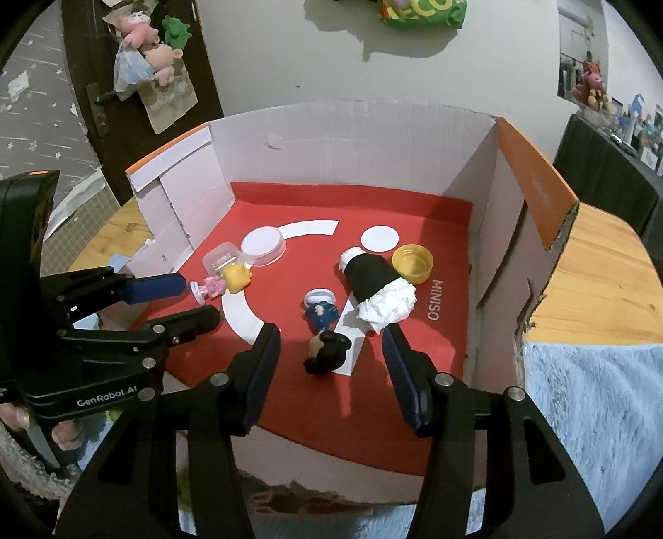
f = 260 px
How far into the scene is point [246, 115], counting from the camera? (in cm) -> 21.0 centimetres.
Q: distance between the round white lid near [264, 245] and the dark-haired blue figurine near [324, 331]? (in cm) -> 10.5 centimetres.
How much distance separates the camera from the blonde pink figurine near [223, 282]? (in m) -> 0.191 metres.
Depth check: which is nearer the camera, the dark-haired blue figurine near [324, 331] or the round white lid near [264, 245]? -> The dark-haired blue figurine.
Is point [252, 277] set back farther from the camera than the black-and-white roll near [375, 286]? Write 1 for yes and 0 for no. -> 1
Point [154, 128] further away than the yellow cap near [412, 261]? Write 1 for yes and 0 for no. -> 1
